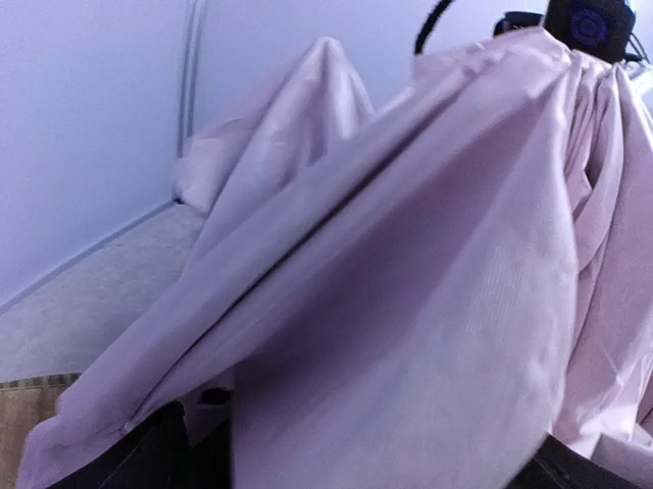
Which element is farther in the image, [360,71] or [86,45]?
[360,71]

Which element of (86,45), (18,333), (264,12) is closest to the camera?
(18,333)

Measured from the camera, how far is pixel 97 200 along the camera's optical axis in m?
0.530

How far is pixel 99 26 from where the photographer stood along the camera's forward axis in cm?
40.7

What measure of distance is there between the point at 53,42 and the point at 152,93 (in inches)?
9.95

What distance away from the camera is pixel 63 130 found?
0.418 meters

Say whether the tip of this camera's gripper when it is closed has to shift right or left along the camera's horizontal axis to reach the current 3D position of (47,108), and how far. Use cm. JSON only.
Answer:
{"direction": "left", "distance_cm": 39.6}

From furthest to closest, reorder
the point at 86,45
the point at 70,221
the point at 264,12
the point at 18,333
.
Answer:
1. the point at 264,12
2. the point at 70,221
3. the point at 86,45
4. the point at 18,333

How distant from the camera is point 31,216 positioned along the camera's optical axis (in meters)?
0.398

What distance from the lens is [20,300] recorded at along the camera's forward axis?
0.377 metres

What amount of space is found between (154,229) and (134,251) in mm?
80

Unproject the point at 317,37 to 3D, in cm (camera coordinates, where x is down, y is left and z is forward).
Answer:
(-37.6, 1.8, 57.8)

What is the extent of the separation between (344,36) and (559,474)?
26.08 inches

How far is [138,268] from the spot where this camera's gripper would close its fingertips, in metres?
0.496

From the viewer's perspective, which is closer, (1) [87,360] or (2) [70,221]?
(1) [87,360]

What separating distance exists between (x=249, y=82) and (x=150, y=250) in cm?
37.3

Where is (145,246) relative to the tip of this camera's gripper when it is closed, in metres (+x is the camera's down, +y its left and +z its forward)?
(-0.049, 0.308, 0.462)

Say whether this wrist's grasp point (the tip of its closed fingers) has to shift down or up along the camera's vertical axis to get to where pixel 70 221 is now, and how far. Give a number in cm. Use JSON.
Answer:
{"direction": "up", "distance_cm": 8.9}

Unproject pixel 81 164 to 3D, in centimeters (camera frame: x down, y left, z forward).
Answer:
(-12.9, 39.3, 47.3)

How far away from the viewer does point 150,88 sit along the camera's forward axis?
576 millimetres

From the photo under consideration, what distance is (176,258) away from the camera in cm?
53.9

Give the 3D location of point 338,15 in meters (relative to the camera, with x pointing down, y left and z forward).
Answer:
(-0.408, -0.019, 0.552)

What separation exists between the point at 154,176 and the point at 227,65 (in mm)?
271

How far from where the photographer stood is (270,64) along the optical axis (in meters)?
0.625

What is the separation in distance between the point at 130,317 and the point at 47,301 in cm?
13.7

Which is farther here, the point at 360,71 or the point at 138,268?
the point at 360,71

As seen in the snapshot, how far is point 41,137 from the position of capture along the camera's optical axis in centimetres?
38.0
